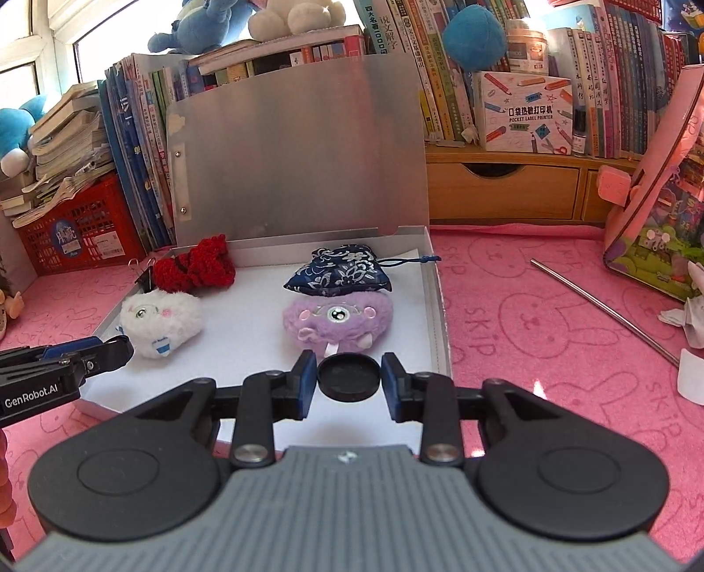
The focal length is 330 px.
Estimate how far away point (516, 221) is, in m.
0.35
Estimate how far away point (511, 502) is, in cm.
3.9
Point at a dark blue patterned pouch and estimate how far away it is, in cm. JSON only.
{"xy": [339, 273], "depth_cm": 25.3}
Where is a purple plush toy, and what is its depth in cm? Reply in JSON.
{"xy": [336, 318], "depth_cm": 21.7}
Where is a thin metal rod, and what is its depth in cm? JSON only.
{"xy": [603, 308], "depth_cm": 22.8}
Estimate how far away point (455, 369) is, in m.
0.21
